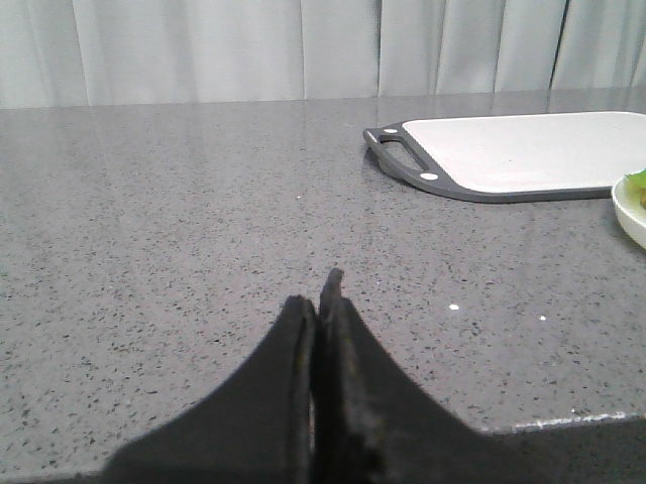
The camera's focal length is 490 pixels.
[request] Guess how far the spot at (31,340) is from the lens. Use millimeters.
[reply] 243 mm
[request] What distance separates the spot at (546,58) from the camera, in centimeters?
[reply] 77.5 cm
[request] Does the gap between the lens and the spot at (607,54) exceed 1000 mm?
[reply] no
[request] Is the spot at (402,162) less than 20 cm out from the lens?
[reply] no
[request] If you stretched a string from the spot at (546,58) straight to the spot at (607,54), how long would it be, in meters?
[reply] 0.105 m
